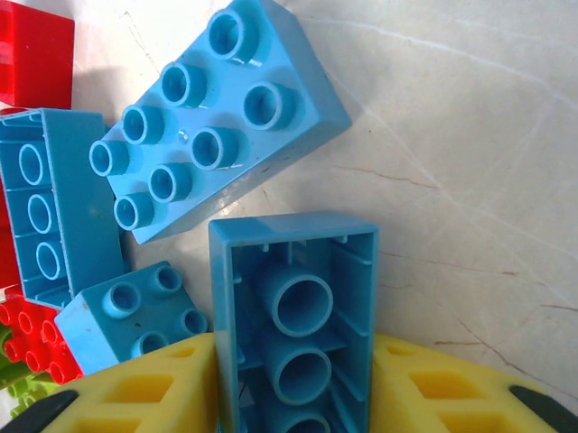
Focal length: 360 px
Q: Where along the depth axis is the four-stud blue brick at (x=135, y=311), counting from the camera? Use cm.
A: roughly 9.9 centimetres
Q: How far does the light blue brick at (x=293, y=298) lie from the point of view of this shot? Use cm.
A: roughly 8.0 centimetres
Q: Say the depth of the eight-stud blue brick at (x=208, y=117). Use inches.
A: roughly 3.1 inches
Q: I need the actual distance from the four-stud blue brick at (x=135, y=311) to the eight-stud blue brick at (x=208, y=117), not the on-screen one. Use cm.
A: roughly 5.8 centimetres
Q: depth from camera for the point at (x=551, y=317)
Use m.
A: roughly 0.071 metres
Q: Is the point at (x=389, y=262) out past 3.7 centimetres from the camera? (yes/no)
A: yes
